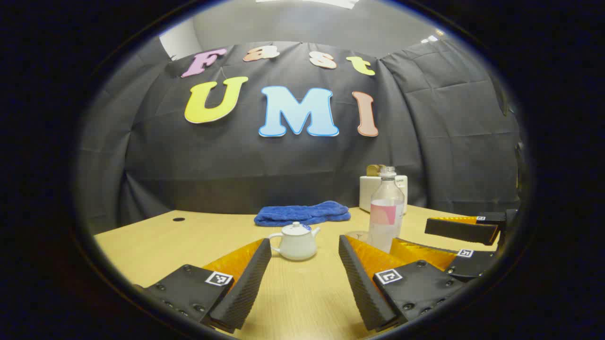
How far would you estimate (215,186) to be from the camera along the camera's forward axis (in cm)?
61.3

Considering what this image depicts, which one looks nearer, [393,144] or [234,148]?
[234,148]

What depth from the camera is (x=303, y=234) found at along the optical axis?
26.9cm

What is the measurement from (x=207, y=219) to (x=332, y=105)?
0.88 meters

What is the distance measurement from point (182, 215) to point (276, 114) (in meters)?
0.72

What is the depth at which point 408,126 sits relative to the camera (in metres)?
0.71

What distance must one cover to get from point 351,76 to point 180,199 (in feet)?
4.28

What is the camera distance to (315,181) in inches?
26.74

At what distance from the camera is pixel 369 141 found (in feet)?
2.40

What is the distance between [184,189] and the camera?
581mm

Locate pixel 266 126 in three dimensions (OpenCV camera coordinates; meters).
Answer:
(-0.168, -0.261, 0.655)

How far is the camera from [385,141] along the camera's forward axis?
743 mm

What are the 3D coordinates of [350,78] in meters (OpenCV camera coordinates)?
(0.312, -0.715, 0.746)

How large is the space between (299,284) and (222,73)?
45.18 inches

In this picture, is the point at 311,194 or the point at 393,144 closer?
the point at 311,194

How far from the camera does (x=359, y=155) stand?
0.72 metres

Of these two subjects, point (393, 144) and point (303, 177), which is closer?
point (303, 177)

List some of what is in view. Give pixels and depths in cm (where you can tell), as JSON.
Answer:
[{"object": "teapot", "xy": [296, 241], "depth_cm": 26.4}, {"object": "blue cloth", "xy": [302, 213], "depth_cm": 55.5}, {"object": "pale round coaster", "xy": [355, 235]}]
